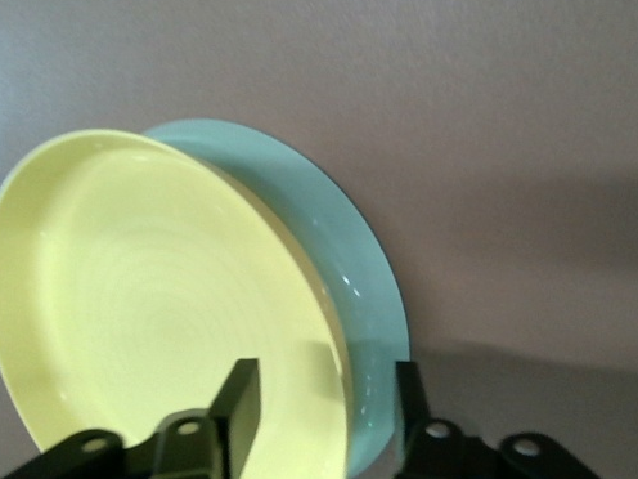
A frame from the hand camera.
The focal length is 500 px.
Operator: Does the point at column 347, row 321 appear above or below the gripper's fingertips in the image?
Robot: Above.
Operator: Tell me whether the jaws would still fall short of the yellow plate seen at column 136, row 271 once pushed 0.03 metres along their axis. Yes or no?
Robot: Yes.
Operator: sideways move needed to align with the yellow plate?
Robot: Left by 0.079 metres.
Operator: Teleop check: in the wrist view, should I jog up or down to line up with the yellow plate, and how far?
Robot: Up by 0.031 metres.
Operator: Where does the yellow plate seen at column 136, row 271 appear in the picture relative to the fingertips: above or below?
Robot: Above.
